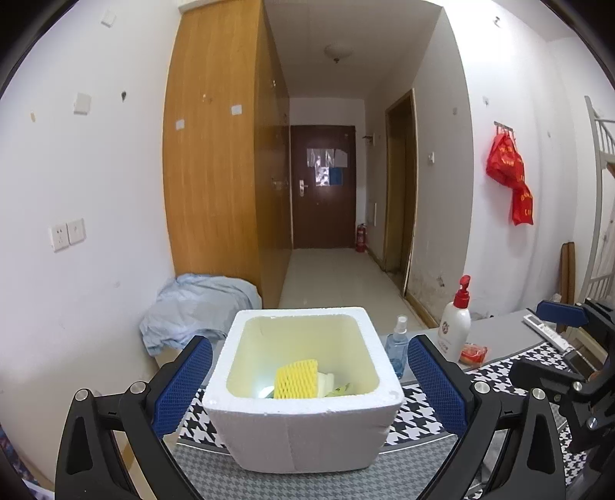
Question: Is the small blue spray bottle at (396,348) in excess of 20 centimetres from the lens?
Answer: yes

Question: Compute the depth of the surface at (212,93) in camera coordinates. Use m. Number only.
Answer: 1.004

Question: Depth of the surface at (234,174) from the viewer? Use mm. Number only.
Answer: 1185

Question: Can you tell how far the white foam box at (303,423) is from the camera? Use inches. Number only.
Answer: 6.6

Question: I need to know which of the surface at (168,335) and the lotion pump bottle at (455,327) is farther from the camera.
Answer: surface at (168,335)

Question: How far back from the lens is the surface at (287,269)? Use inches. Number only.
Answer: 118.9

